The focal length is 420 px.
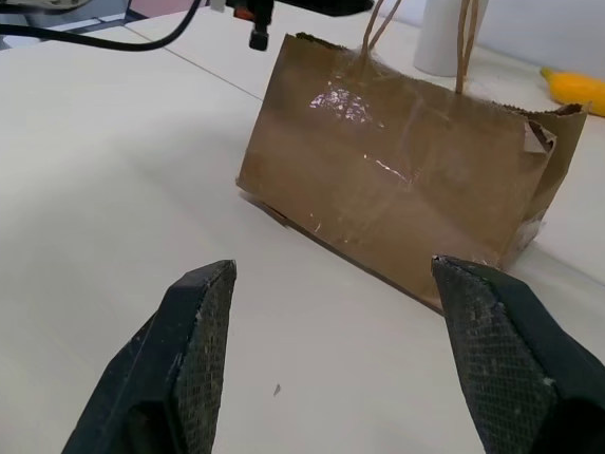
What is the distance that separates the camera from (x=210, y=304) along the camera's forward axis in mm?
77

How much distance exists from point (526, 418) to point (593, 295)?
11.25 inches

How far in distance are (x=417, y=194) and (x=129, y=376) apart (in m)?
0.242

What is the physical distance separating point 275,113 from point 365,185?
93 millimetres

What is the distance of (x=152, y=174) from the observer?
1.198ft

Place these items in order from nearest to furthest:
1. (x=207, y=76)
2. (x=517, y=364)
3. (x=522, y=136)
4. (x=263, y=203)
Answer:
(x=517, y=364), (x=522, y=136), (x=263, y=203), (x=207, y=76)

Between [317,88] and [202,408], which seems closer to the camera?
[202,408]

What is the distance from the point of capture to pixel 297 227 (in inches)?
13.04

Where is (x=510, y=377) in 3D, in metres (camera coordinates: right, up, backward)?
(0.033, -0.024, -0.067)

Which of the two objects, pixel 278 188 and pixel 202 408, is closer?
pixel 202 408

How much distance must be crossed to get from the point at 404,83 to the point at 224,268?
9.03 inches

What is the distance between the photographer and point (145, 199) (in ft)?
1.117

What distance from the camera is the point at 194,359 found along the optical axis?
67 mm

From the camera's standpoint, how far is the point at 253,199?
1.159 feet

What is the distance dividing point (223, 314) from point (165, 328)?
2.1 centimetres

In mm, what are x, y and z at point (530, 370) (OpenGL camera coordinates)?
(34, -21, -62)

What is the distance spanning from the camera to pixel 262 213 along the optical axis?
1.115 feet

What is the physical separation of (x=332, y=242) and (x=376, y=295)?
0.051 meters

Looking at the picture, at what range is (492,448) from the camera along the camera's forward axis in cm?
7.3

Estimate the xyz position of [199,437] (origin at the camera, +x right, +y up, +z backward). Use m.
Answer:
(-0.017, -0.035, -0.068)

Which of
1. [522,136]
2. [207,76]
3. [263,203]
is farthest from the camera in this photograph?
[207,76]

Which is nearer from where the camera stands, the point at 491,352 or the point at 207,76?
the point at 491,352

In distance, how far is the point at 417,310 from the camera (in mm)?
276
